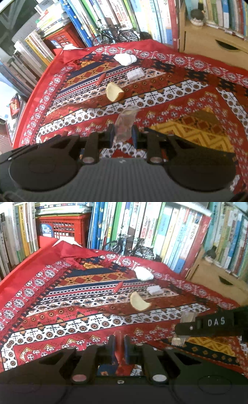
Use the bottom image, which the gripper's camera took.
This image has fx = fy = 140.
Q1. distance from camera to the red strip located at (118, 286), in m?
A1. Roughly 0.340 m.

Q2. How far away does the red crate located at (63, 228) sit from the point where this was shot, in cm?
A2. Roughly 39.6 cm.

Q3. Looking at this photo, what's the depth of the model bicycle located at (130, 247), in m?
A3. Roughly 0.421 m.

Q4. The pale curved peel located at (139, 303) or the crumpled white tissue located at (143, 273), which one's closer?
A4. The pale curved peel.

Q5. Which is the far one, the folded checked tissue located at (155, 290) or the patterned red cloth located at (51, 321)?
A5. The folded checked tissue.

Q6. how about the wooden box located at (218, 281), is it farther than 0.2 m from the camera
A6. Yep.

